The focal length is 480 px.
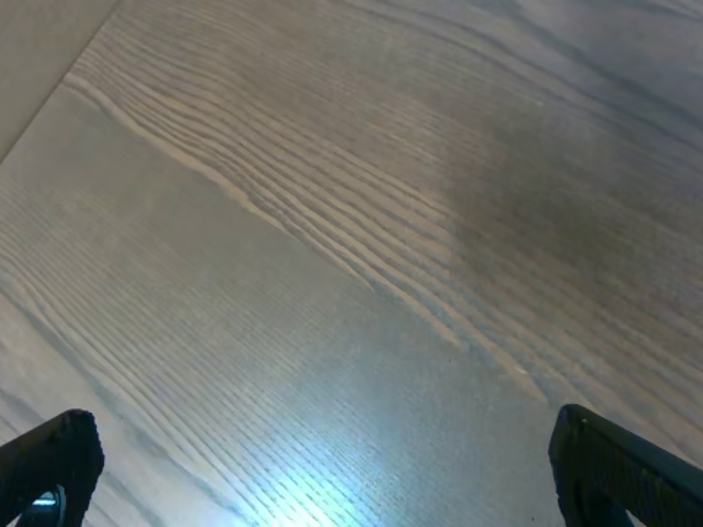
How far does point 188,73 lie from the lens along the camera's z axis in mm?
424

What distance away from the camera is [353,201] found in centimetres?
36.9

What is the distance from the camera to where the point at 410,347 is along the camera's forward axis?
13.32 inches

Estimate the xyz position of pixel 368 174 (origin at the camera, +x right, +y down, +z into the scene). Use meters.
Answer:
(0.012, -0.069, 0.372)

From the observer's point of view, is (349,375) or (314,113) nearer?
(349,375)

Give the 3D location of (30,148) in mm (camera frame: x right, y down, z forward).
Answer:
(-316, -113, 440)

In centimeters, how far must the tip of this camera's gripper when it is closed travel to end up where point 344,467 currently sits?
25.7

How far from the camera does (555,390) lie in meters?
0.317

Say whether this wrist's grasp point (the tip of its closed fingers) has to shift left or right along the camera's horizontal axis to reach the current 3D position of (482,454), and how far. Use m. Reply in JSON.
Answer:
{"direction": "right", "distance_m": 0.093}

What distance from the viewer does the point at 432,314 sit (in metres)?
0.341

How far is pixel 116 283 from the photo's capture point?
391 millimetres

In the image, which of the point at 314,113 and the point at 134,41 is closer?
the point at 314,113

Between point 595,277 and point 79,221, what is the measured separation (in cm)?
41.9

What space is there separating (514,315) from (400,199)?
0.116 metres

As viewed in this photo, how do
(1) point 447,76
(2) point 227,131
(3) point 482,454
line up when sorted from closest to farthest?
1. (3) point 482,454
2. (1) point 447,76
3. (2) point 227,131

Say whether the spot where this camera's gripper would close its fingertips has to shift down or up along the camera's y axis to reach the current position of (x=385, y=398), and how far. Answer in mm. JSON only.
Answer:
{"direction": "down", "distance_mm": 60}

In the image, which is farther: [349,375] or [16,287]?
[16,287]

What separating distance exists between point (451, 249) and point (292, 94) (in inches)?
7.39

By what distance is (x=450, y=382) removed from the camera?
329 millimetres

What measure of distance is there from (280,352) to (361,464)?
0.097m

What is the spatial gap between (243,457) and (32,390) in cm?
20.1

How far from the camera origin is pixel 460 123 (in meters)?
0.367

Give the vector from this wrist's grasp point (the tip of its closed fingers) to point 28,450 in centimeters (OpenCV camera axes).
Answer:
(-4.2, -0.4, -2.4)

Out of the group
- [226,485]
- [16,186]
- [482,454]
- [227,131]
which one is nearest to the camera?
[482,454]

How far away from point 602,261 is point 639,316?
41mm

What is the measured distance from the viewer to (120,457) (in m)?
0.358

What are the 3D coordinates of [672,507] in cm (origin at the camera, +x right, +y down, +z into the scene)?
(4.3, 3.3, 6.7)
